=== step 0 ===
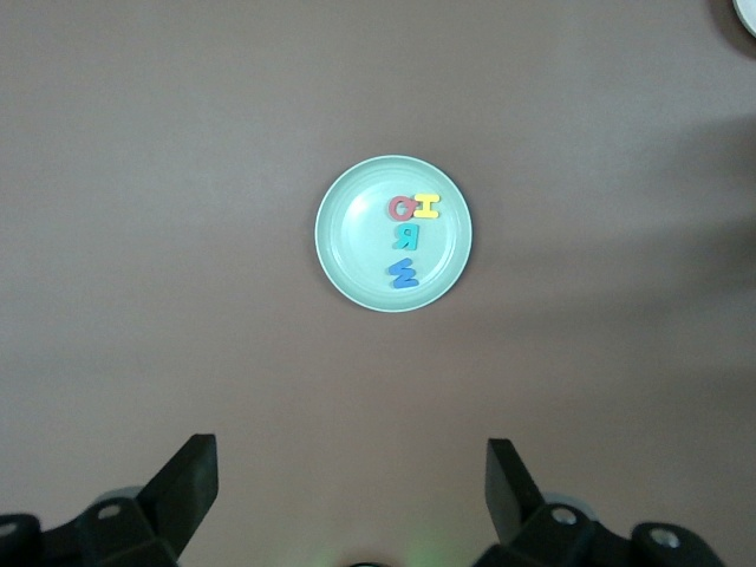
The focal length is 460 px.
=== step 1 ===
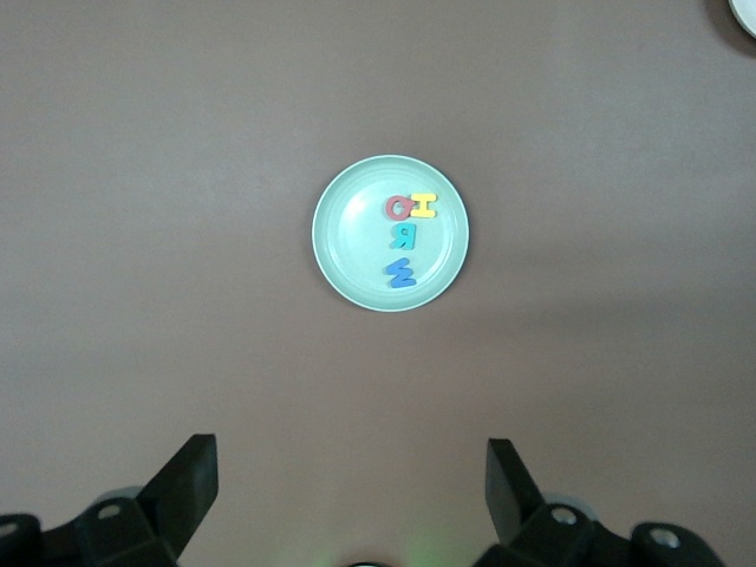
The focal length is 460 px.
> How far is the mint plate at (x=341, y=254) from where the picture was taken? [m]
~0.606 meters
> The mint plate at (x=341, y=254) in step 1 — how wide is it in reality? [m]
~0.201 meters
